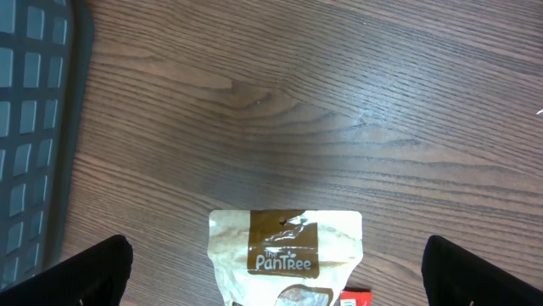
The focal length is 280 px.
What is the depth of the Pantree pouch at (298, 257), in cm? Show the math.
True size ≈ 15.3 cm
Endpoints: (209, 257), (361, 257)
Size in pixels = 361 − 209 = 152 px
Distance = focal length × true size / size in pixels = 280 × 15.3 / 152 = 28.2 cm
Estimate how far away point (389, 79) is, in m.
0.254
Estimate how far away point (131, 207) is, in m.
0.304
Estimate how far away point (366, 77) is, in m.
0.255
